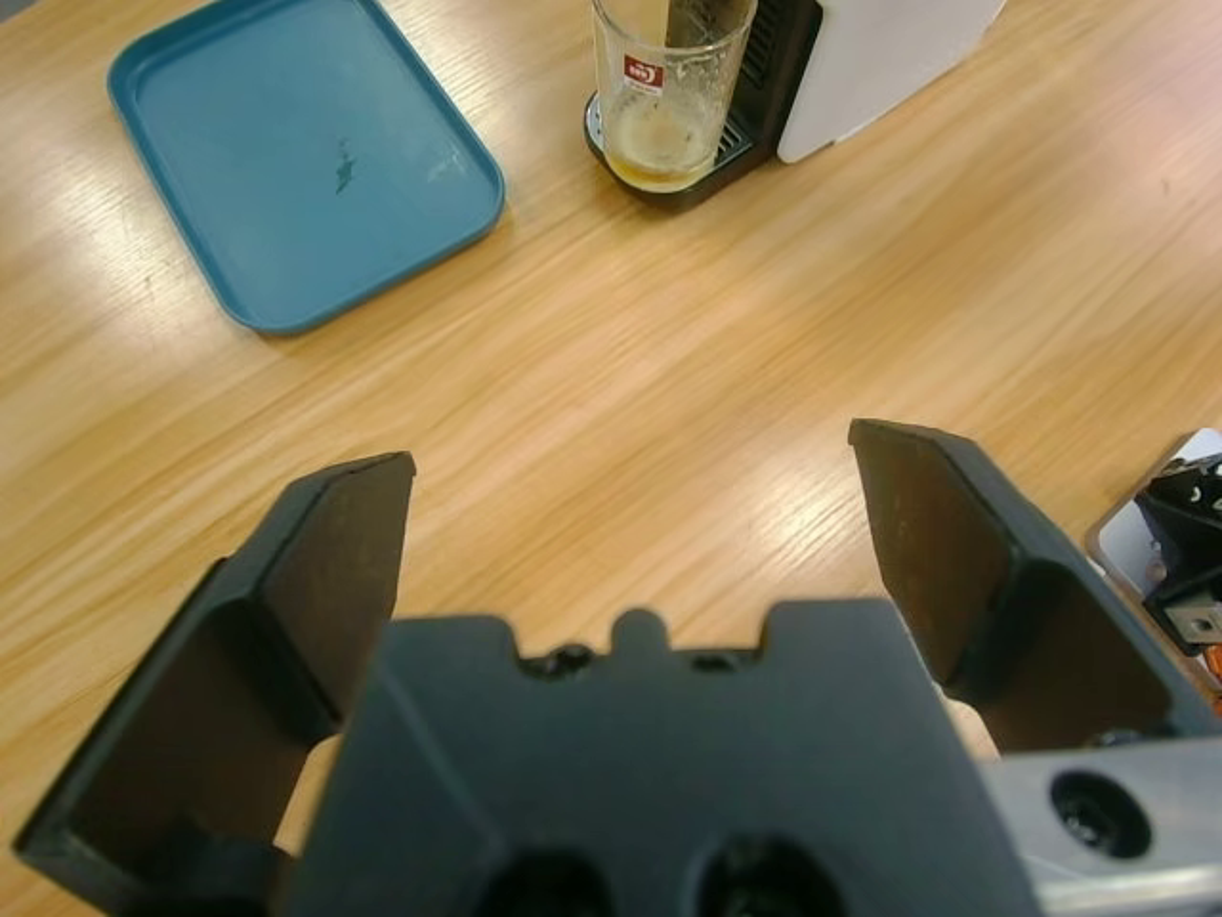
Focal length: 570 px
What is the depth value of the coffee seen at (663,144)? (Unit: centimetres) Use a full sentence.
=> In this image, the depth of the coffee seen at (663,144) is roughly 28.5 centimetres.
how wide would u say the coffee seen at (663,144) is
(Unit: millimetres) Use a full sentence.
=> A grasp on the coffee seen at (663,144) requires a jaw opening of about 57 millimetres.
